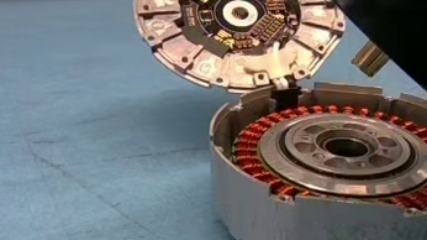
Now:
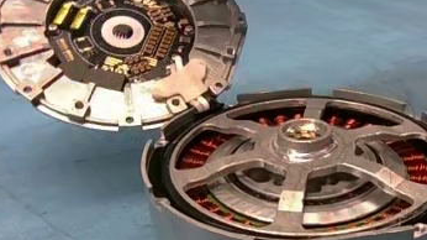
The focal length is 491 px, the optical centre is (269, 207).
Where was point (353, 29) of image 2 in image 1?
hidden
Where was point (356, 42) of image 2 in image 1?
hidden
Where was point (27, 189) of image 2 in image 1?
[97, 180]
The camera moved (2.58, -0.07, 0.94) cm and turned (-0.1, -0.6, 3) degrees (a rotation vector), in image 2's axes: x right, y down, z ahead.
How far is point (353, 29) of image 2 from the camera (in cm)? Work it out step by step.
In image 1: hidden, so can't triangulate
Estimated depth ≈ 34.6 cm
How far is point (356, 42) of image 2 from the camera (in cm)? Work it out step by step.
In image 1: hidden, so can't triangulate
Estimated depth ≈ 32.2 cm
